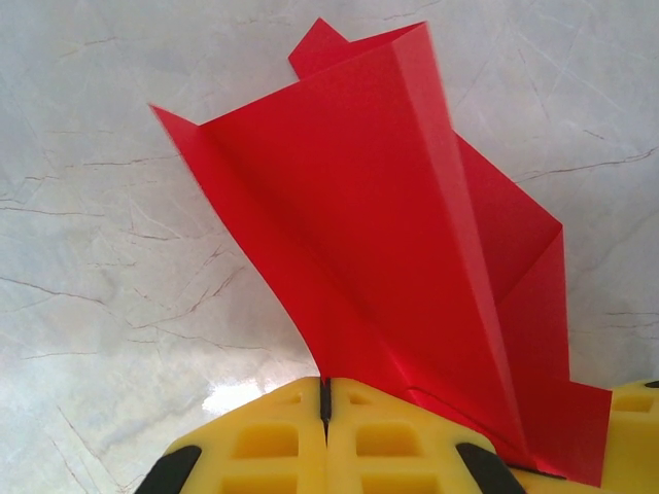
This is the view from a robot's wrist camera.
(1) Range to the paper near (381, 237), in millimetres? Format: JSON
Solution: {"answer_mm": 111}
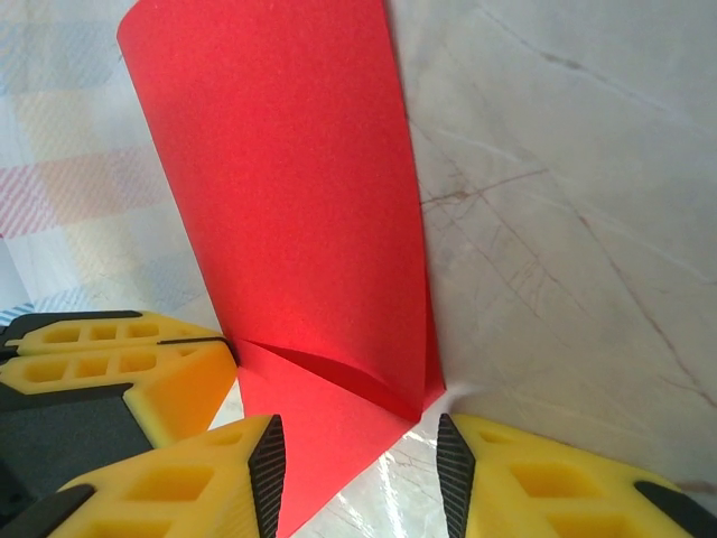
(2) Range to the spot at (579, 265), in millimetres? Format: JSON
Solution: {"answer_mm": 62}
